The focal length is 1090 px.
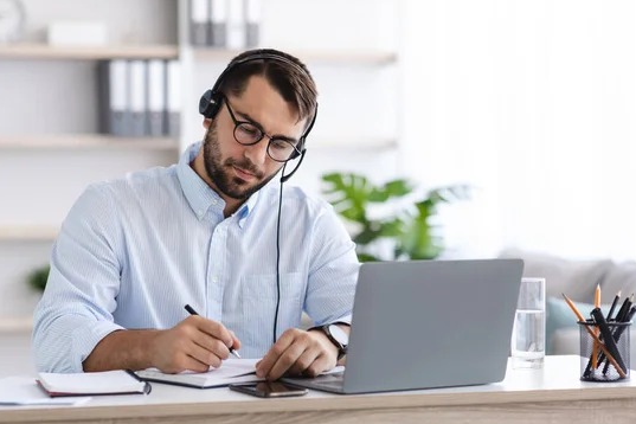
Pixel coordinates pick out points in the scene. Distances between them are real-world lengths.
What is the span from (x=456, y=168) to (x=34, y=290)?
181 centimetres

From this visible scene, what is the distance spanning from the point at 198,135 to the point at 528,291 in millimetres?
2815

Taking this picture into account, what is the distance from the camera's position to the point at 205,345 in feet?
5.45

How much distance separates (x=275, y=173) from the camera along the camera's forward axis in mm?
2125

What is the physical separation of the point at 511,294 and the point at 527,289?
0.68 ft

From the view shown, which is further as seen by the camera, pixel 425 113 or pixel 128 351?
pixel 425 113

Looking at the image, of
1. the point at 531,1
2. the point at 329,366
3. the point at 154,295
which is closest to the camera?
the point at 329,366

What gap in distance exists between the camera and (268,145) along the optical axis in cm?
206

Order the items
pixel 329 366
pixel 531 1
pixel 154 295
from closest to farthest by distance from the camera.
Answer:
pixel 329 366, pixel 154 295, pixel 531 1

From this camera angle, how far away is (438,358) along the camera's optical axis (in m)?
1.60

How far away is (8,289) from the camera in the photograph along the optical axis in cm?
441

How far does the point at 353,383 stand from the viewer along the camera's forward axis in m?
1.54

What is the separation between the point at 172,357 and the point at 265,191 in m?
0.69

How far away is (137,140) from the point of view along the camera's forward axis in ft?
14.1

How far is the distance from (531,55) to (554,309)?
1.31m

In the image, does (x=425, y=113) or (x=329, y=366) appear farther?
(x=425, y=113)

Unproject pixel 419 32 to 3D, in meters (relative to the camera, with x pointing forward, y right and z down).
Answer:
(4.71, 0.44, -0.78)

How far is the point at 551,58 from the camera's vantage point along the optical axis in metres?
3.97

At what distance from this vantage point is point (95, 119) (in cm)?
442

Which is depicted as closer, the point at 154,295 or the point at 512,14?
the point at 154,295

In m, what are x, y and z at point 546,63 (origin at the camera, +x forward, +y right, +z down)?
(4.00, 0.84, -0.55)

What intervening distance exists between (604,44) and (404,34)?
4.13 feet

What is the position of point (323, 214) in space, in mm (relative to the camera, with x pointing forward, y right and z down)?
(2291, 12, 6)
